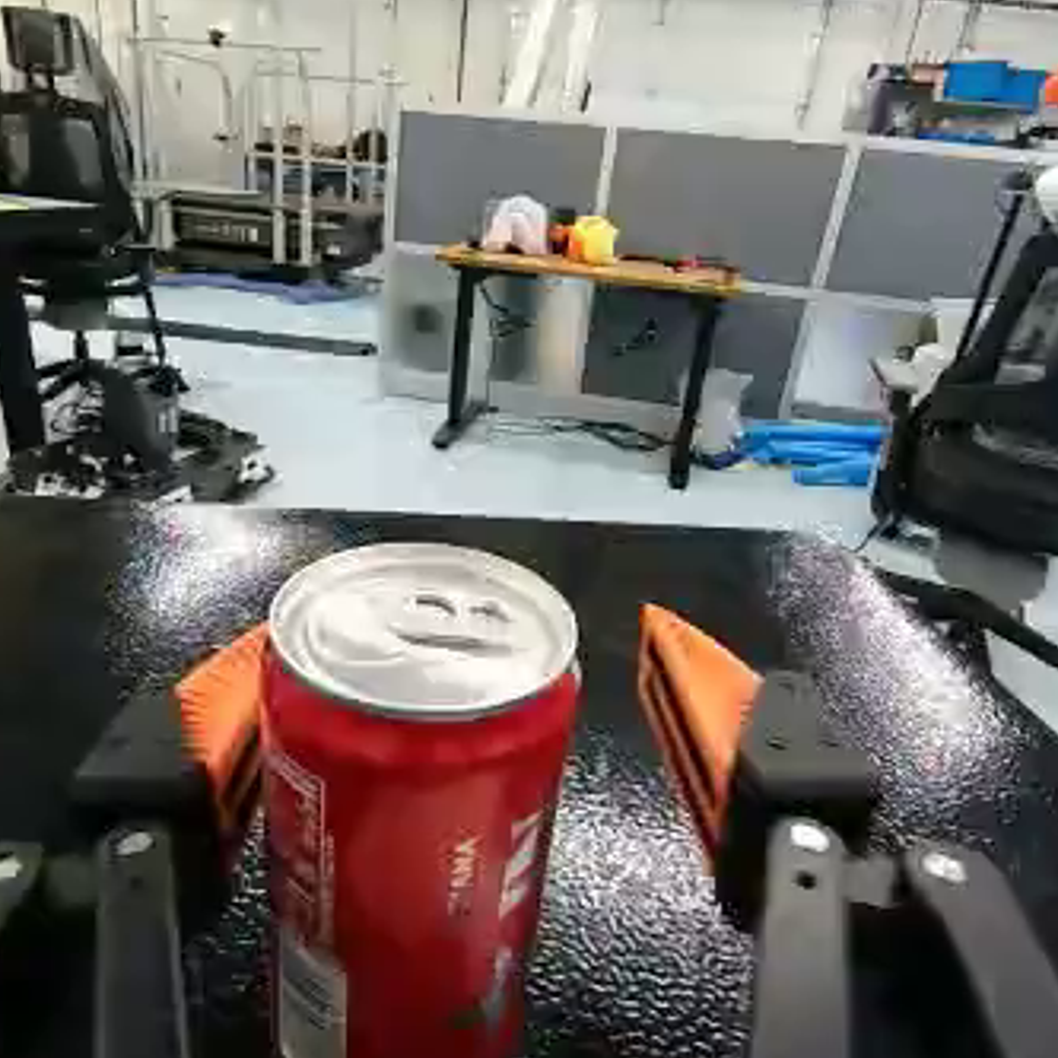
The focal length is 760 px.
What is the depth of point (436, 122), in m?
2.910
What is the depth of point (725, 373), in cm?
271.9
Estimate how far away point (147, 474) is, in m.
2.034
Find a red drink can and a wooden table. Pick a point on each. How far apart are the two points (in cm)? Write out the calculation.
Red drink can: pixel (420, 900), depth ≈ 13.9 cm
Wooden table: pixel (592, 278), depth ≈ 238.2 cm
Gap across the image ≈ 88.6 cm
Depth gap = 238.2 − 13.9 = 224.3 cm
Straight-line distance = √(gap across the image² + depth gap²) = √(88.6² + 224.3²) = 241.2 cm
